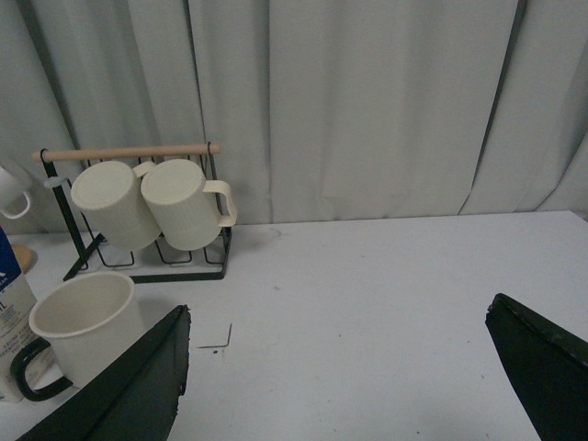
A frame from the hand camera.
the cup located at x=176, y=190 est. width: 3.7in
